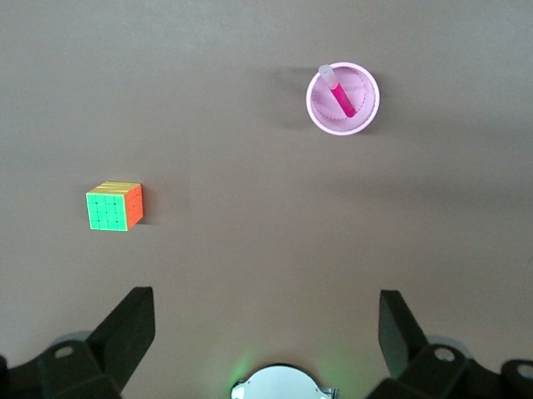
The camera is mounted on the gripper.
### Give the depth of the pink cup relative to the camera.
A: 82.4 cm B: 51.1 cm C: 31.7 cm D: 133.0 cm
B: 51.1 cm

### Quick one: is the cube under 10 cm wide?
A: Yes B: No
A: Yes

### Need depth of the cube from the camera.
A: 56.8 cm B: 80.5 cm C: 40.1 cm
A: 56.8 cm

